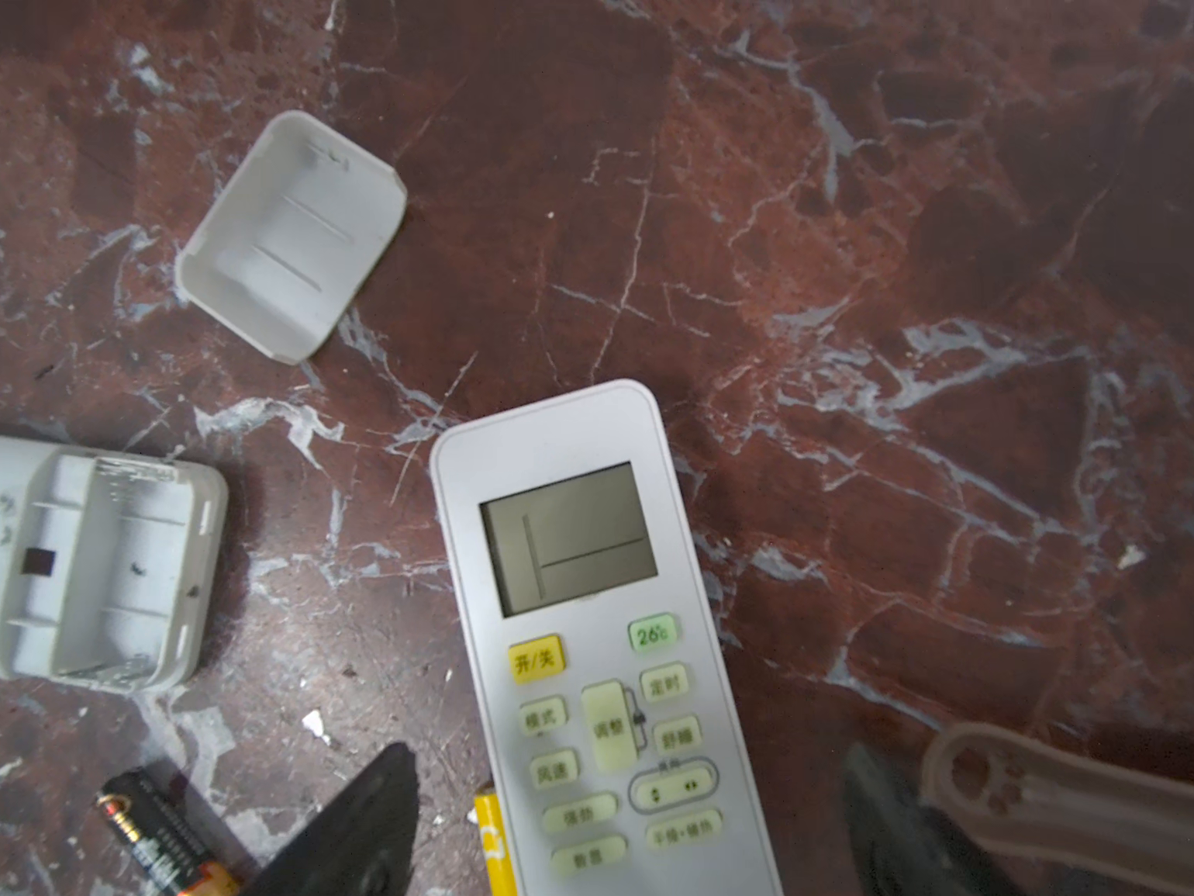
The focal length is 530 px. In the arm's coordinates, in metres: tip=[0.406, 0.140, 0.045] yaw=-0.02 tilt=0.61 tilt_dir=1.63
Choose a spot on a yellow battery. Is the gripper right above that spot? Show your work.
Yellow battery: at (490, 819)
Going straight down, the gripper lands at: (622, 733)
Error right in the picture ~ -0.032 m
Error up in the picture ~ -0.021 m
Picture right, in the arm's axes = (cos(yaw), sin(yaw)) = (cos(-0.02), sin(-0.02)) = (1.000, -0.020)
Picture up, in the arm's axes = (-sin(yaw), cos(yaw)) = (0.020, 1.000)
Move = error right * picture right + error up * picture up = -0.032 * (1.000, -0.020) + (-0.021) * (0.020, 1.000) = (-0.032, -0.020) m
Goal = tip + move = (0.406, 0.140) + (-0.032, -0.020) = (0.374, 0.120) m
Length of the move = sqrt((-0.032)**2 + (-0.020)**2) = 0.038 m
Lined up (within 0.02 m)? 0.038 >= 0.02, so no
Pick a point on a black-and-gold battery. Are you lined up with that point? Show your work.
Black-and-gold battery: at (170, 851)
Going straight down, the gripper lands at: (622, 733)
Error right in the picture ~ -0.109 m
Error up in the picture ~ -0.029 m
Picture right, in the arm's axes = (cos(yaw), sin(yaw)) = (cos(-0.02), sin(-0.02)) = (1.000, -0.020)
Picture up, in the arm's axes = (-sin(yaw), cos(yaw)) = (0.020, 1.000)
Move = error right * picture right + error up * picture up = -0.109 * (1.000, -0.020) + (-0.029) * (0.020, 1.000) = (-0.110, -0.027) m
Goal = tip + move = (0.406, 0.140) + (-0.110, -0.027) = (0.296, 0.113) m
Length of the move = sqrt((-0.110)**2 + (-0.027)**2) = 0.113 m
Lined up (within 0.02 m)? 0.113 >= 0.02, so no
